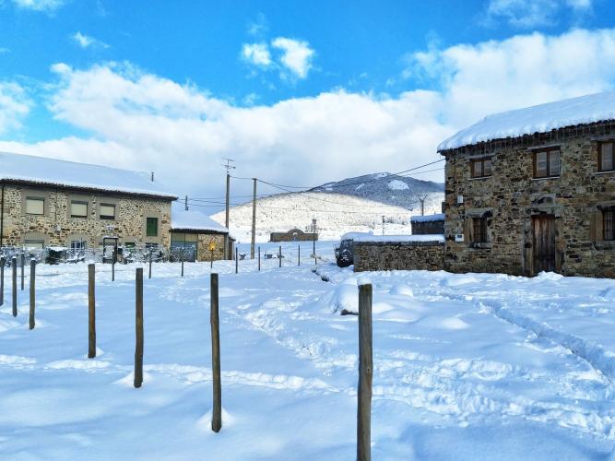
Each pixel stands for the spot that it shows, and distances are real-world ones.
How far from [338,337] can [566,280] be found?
1058 centimetres

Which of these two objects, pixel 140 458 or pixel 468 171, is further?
pixel 468 171

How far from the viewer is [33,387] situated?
19.6 feet

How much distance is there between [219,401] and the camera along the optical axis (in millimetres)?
4814

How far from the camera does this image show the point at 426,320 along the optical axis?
8634 mm

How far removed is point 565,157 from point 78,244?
2639cm

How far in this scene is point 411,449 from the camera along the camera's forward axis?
13.3ft

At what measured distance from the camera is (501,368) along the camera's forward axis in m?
5.83

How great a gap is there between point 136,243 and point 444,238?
20.4 metres

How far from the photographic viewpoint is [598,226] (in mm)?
16095

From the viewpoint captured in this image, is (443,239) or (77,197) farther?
(77,197)

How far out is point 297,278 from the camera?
19.9m

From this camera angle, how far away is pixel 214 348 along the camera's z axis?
5.10 m

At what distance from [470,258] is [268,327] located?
1255cm

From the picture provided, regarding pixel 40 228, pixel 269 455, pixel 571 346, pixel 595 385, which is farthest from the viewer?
pixel 40 228

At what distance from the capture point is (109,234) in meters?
29.7

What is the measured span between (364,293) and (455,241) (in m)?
17.0

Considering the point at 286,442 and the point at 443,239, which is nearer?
the point at 286,442

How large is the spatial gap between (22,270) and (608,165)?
19038 millimetres

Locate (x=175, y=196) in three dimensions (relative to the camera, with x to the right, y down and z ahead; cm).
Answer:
(-920, -235, 3283)

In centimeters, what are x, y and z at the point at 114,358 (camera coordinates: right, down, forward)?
(-305, 202, 747)

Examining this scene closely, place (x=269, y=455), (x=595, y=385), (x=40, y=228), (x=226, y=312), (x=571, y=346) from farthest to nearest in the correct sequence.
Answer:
(x=40, y=228)
(x=226, y=312)
(x=571, y=346)
(x=595, y=385)
(x=269, y=455)

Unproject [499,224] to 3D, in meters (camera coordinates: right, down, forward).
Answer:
(7.68, -0.24, 18.32)
